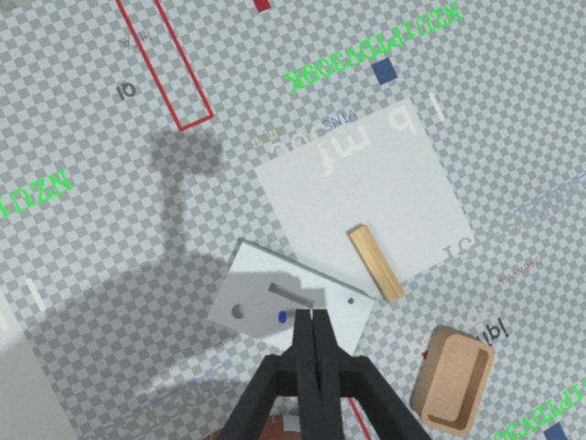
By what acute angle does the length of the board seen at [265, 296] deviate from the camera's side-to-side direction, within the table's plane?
24 degrees.

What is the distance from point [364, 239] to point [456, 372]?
6 inches.

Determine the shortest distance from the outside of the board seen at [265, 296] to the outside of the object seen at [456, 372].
3 inches.

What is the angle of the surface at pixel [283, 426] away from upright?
5 degrees.

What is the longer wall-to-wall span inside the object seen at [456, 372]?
3 inches.

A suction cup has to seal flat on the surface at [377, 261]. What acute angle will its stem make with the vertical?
0 degrees.

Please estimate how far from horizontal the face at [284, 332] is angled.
0 degrees.

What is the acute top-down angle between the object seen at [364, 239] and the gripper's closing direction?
59 degrees.

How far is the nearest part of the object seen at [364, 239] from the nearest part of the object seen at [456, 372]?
2 inches.

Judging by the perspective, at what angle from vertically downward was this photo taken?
4 degrees.

